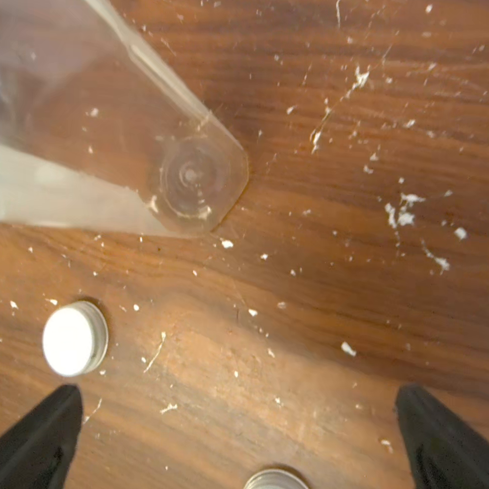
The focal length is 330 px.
Q: How much farther forward along the approach axis is the white bottle cap at (x=74, y=332) than the fingertips (centimeters)?
A: 8.8 cm
Q: how far left-right is the white bottle cap at (x=74, y=332) relative to the hand
Use centimeters.
A: Left by 9.3 cm
